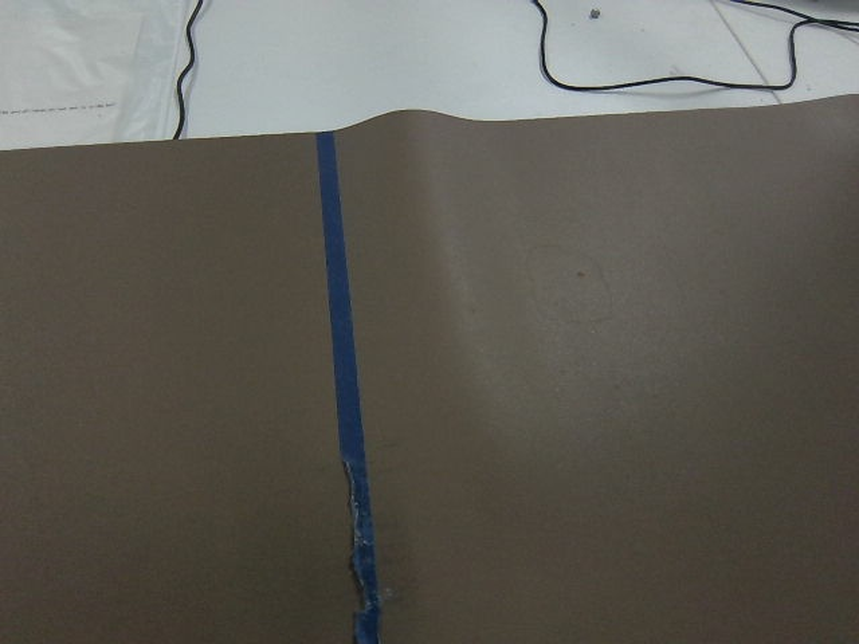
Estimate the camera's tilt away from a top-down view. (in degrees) 33 deg
